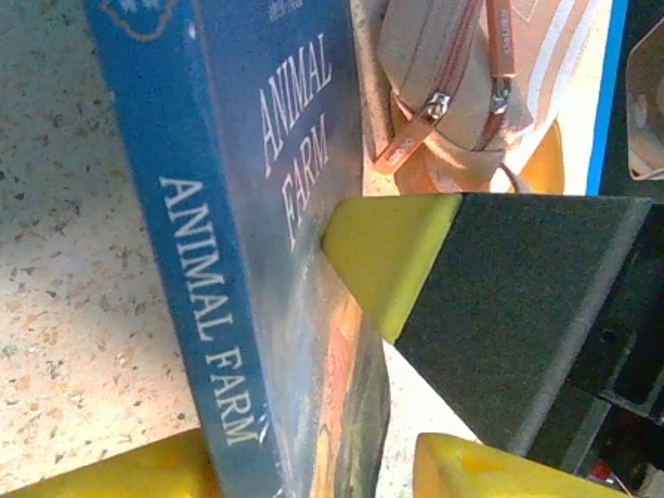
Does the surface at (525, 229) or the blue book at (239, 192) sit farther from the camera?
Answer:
The surface at (525, 229).
